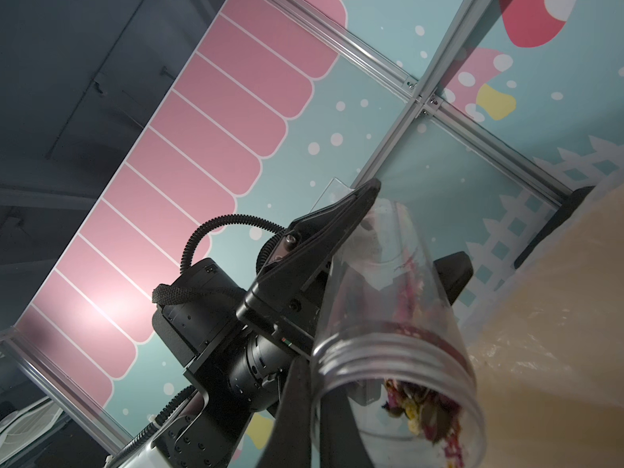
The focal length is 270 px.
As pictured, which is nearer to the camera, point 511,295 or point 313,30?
point 511,295

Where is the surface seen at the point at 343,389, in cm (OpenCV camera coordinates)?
(0.9, 4.1, 7.8)

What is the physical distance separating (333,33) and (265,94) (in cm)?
19.7

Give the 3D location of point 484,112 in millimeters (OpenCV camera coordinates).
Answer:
(340, -223, 508)

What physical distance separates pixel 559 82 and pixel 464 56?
0.14 metres

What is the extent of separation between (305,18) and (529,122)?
1.646 feet

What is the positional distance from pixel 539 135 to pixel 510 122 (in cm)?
5.2

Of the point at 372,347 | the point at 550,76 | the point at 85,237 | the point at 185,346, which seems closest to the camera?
the point at 372,347

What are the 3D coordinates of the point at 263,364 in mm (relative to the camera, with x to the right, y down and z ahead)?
(-36, 90, 201)

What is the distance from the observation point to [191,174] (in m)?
0.65

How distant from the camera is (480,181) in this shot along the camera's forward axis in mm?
579

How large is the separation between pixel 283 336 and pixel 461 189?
57.5cm

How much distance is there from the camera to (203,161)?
25.54 inches

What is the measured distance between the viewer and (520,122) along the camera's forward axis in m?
0.47

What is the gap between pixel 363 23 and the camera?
1.737 feet

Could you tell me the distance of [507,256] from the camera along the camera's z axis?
1.891 feet

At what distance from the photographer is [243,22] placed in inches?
24.76

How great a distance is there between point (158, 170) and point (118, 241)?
195 mm

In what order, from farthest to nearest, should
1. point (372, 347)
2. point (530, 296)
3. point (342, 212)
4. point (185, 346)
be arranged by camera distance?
1. point (185, 346)
2. point (530, 296)
3. point (342, 212)
4. point (372, 347)

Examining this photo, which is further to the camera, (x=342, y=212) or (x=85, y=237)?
(x=85, y=237)

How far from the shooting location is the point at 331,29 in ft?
1.91

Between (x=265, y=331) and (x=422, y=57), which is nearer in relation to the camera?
(x=265, y=331)

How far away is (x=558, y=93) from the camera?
1.257 ft
